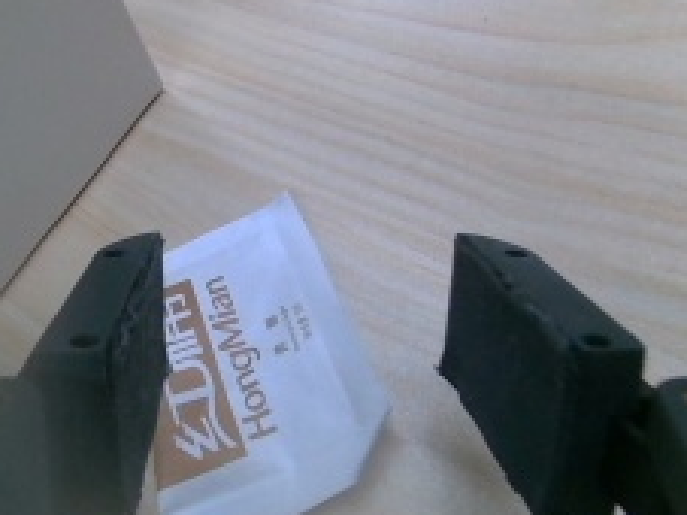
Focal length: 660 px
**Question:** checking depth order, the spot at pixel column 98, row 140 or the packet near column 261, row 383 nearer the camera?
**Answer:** packet near column 261, row 383

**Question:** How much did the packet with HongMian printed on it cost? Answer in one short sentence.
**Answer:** I can't tell its price from the photo.

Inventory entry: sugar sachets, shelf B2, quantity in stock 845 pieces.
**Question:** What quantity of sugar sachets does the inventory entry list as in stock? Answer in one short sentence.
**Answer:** The entry lists 845 pieces in stock.

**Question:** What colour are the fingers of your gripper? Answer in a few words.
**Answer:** Black or dark grey.

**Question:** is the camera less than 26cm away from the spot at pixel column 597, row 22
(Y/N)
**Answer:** Y

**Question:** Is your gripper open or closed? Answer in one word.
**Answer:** Open

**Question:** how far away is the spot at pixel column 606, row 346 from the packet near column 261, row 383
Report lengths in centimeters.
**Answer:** 8.1

